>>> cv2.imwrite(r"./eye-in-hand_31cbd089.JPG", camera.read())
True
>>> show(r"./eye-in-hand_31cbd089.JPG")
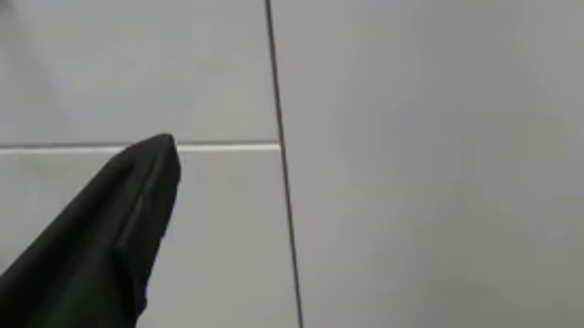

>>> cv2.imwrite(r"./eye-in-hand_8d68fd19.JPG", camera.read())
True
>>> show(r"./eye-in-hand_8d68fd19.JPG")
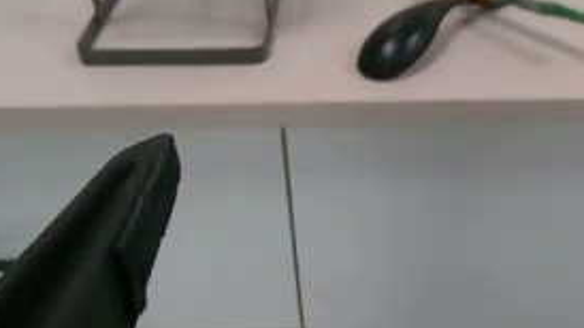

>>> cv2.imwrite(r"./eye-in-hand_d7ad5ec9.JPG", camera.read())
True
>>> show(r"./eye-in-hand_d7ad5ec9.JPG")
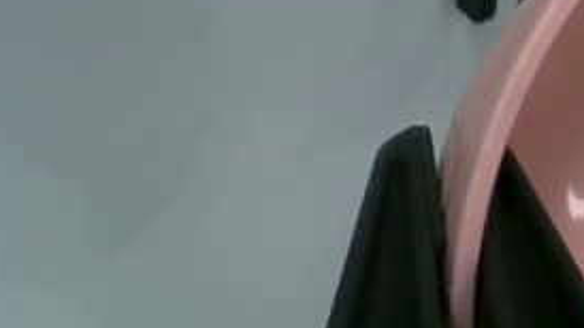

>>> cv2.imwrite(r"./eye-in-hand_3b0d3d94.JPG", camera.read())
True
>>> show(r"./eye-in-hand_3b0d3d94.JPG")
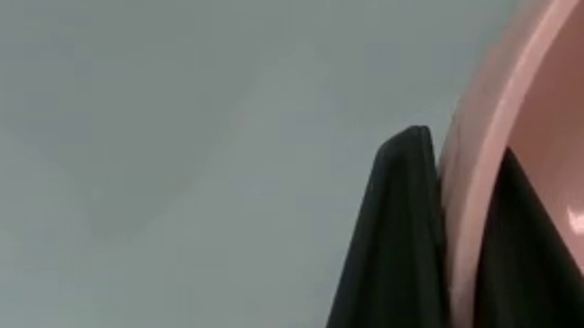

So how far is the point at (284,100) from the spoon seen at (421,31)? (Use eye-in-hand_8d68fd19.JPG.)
about 9 centimeters

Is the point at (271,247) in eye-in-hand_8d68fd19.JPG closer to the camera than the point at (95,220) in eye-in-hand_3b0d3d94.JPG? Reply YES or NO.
NO

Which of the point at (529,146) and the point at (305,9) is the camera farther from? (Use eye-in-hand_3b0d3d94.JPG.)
the point at (305,9)

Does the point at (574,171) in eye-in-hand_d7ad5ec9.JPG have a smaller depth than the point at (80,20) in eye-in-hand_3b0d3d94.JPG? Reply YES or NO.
YES

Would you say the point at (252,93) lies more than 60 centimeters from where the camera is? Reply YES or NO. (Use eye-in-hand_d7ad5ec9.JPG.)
NO

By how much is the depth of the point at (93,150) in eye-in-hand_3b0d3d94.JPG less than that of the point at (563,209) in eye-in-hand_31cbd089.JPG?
11 centimeters

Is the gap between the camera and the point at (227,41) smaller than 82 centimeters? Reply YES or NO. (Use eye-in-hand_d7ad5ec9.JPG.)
YES

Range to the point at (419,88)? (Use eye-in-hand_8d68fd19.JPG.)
about 41 centimeters

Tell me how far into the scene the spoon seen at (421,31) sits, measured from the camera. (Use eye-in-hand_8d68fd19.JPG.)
about 42 centimeters

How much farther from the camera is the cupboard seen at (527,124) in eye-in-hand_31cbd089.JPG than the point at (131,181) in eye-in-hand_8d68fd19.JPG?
30 centimeters

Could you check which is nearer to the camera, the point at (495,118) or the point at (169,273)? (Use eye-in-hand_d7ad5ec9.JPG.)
the point at (495,118)

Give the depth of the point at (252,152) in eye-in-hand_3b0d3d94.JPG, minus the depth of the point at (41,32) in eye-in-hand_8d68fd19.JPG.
-9 centimeters

